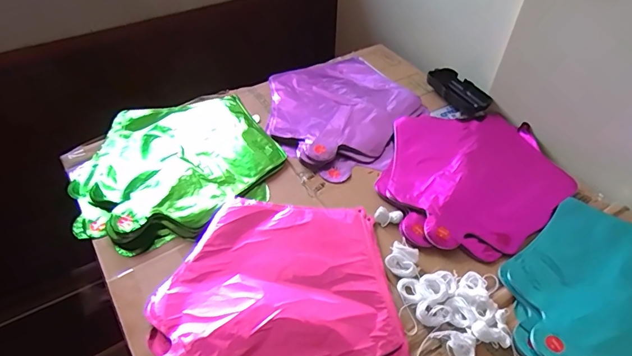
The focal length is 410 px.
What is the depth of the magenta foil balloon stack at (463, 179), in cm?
53.4
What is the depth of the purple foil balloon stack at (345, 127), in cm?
62.5
